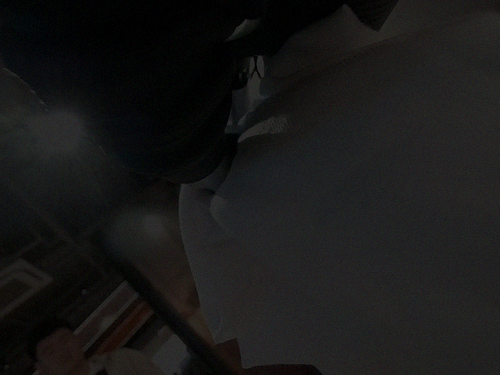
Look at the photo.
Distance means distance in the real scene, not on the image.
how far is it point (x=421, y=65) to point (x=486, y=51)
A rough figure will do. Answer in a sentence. Measured in 3D, the distance from point (x=421, y=65) to point (x=486, y=51) is 0.03 metres.
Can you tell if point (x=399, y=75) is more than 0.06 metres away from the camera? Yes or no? Yes.
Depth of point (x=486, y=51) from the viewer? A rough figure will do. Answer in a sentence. The image puts point (x=486, y=51) at a depth of 0.09 metres.
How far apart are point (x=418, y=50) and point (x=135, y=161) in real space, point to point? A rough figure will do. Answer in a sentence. The vector from point (x=418, y=50) to point (x=135, y=161) has a length of 0.10 metres.
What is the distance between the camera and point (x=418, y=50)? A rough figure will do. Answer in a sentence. Seen from the camera, point (x=418, y=50) lies at a depth of 0.09 metres.
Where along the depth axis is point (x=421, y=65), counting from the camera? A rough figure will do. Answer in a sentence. From the lens, point (x=421, y=65) is about 0.09 metres away.
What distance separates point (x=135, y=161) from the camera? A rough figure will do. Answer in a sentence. Point (x=135, y=161) appears at a camera distance of 0.07 metres.
